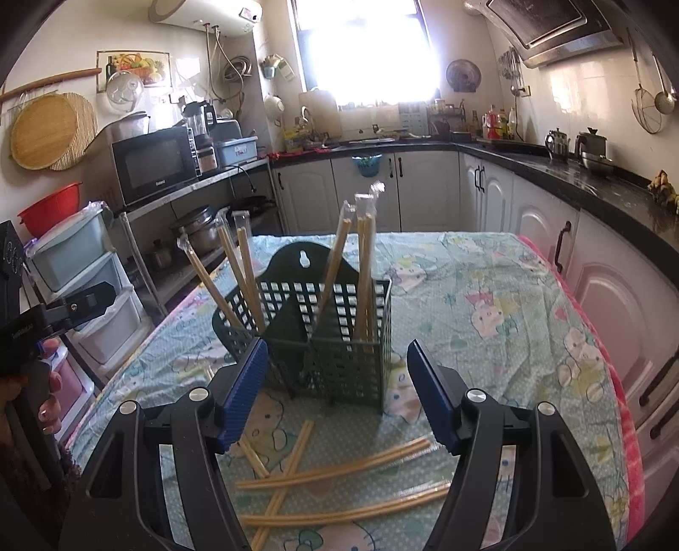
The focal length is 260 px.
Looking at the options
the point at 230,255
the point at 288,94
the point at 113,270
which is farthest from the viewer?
the point at 288,94

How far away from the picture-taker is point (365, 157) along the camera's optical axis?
4.890 feet

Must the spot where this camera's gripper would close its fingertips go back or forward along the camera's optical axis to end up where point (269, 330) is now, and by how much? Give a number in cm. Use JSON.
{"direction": "forward", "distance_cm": 11.5}

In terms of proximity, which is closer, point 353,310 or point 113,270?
point 353,310

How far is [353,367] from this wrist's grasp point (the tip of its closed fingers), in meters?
0.11

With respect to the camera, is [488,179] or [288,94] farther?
[288,94]

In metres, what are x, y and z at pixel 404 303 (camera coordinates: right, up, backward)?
(0.104, -0.039, -0.398)

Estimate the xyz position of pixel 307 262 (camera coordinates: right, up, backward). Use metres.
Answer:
(-0.032, 0.017, -0.276)

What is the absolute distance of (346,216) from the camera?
0.23 m

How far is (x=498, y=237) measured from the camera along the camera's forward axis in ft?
1.76

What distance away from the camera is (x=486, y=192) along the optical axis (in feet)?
3.30

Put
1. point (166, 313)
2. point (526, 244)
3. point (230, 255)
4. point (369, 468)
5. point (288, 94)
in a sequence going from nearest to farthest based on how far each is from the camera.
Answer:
point (369, 468) → point (230, 255) → point (526, 244) → point (166, 313) → point (288, 94)

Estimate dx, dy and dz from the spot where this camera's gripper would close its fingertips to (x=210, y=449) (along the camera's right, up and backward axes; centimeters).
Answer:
(-3.7, -1.2, 7.4)

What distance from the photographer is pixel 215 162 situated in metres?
1.14

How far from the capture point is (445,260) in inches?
18.95

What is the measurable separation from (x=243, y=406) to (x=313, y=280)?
0.648 feet

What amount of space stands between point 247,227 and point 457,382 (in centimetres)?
27.6

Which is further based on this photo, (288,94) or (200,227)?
(288,94)

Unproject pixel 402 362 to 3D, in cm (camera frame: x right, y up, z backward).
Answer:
(7.9, -10.3, -30.2)

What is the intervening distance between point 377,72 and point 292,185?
124.4 cm

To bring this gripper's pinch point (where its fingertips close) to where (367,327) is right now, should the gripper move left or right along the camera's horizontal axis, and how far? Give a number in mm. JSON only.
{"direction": "right", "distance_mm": 28}

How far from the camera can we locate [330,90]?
175.4 centimetres

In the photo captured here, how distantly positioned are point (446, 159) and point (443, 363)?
4.918ft

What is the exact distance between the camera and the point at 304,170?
1.64 meters

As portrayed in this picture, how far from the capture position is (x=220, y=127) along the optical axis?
138.8cm

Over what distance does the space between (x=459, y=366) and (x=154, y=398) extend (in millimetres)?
425

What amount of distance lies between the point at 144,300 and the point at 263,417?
3.019 ft
